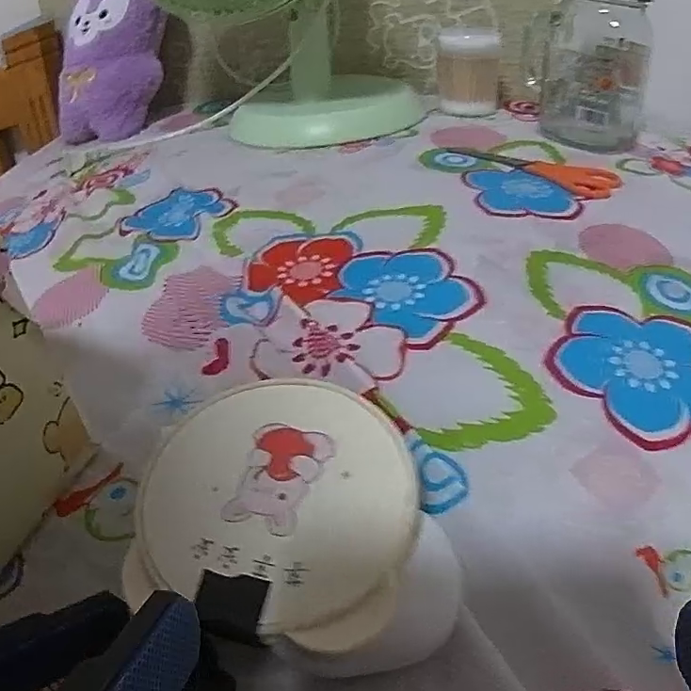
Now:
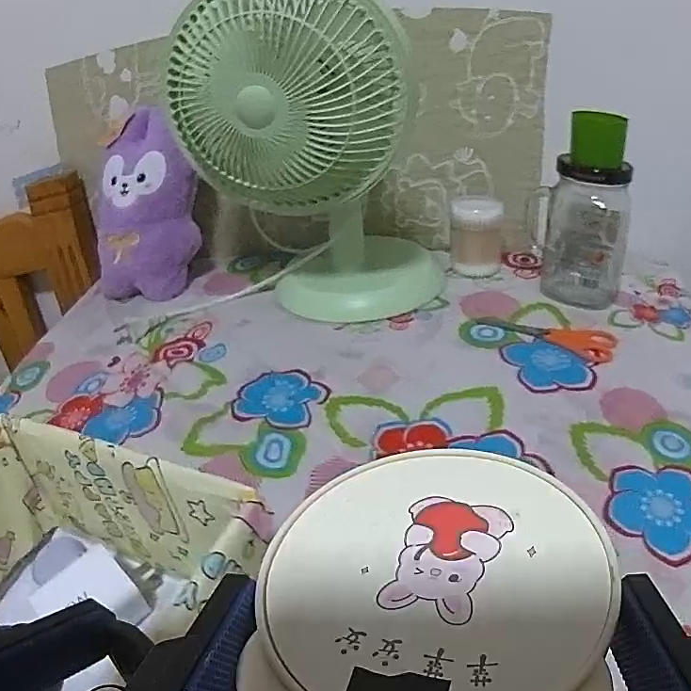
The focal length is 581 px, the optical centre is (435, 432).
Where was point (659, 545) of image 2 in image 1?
[628, 415]
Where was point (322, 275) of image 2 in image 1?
[279, 104]
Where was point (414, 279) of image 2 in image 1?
[383, 108]
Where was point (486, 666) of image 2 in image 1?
moved
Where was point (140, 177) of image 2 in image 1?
[102, 13]
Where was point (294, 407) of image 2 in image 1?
[187, 221]
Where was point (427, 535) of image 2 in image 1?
moved
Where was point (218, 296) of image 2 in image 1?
[171, 132]
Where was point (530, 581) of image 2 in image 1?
moved
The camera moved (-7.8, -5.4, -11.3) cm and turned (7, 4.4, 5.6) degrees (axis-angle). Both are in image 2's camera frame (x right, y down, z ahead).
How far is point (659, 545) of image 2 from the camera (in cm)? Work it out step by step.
Match in image 1: (628, 415)
Lens distortion: too large to triangulate
Estimated depth ≈ 32.2 cm
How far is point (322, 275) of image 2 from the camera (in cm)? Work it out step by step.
Match in image 1: (279, 104)
Lens distortion: too large to triangulate
Estimated depth ≈ 55.2 cm
